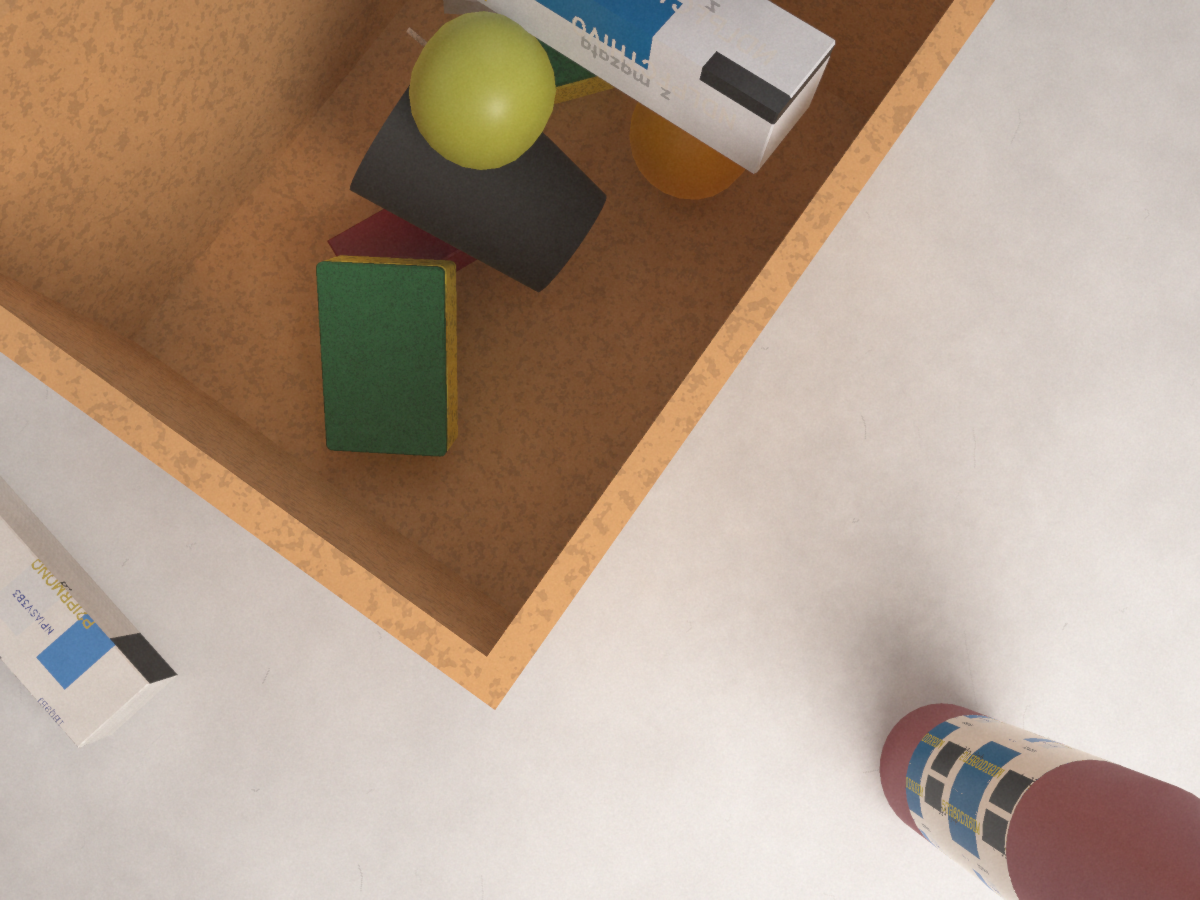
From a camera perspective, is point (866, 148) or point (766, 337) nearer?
point (866, 148)

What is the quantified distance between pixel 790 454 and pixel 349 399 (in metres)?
0.257

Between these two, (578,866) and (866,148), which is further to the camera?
(578,866)

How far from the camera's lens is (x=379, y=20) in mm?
553

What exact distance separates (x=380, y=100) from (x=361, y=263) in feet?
0.478

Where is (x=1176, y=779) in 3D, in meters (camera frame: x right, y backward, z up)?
(0.338, -0.537, -0.193)

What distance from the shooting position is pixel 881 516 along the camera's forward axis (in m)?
0.547

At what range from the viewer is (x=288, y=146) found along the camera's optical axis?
55.1 centimetres

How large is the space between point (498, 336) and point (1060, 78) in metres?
0.395

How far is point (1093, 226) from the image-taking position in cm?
57.5

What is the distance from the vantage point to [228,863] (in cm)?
50.7

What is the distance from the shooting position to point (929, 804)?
45.9 cm

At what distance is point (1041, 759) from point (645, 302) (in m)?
0.317

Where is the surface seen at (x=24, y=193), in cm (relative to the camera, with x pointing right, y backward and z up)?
(-24.5, -39.0, 10.9)

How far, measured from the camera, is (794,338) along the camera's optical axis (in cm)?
55.7

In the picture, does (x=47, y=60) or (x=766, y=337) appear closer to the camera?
(x=47, y=60)

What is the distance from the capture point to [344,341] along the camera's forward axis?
484mm
